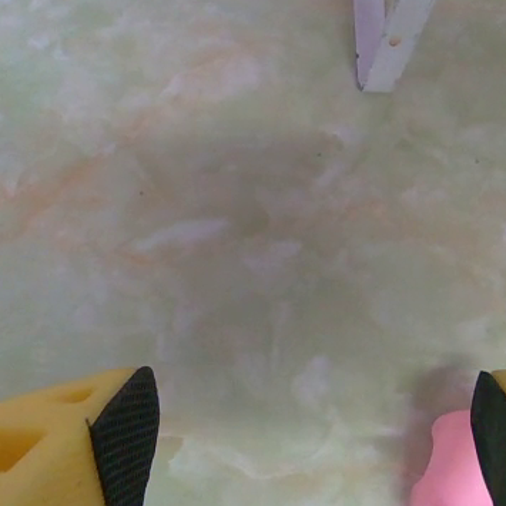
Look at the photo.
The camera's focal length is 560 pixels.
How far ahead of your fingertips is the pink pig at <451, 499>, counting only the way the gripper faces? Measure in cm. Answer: ~1.8 cm.
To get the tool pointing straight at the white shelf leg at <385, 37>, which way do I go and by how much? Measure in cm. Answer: 2.0 cm right, then 2.9 cm up.
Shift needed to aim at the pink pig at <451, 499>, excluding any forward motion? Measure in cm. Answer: 3.5 cm right, then 6.9 cm down.
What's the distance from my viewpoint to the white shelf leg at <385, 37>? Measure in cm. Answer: ~17.1 cm.
